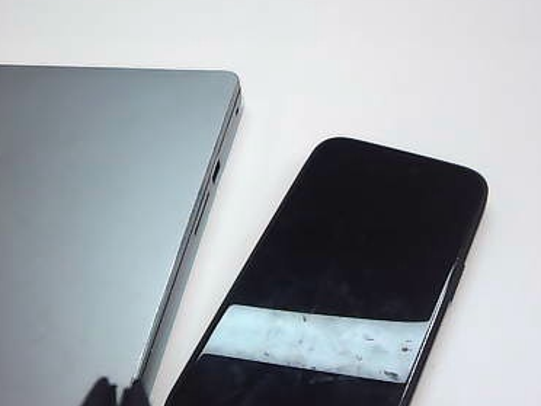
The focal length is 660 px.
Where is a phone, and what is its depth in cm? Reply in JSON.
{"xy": [290, 396], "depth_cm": 24.6}
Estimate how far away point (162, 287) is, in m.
0.28
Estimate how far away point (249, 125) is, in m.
0.37
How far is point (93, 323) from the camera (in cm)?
27.5
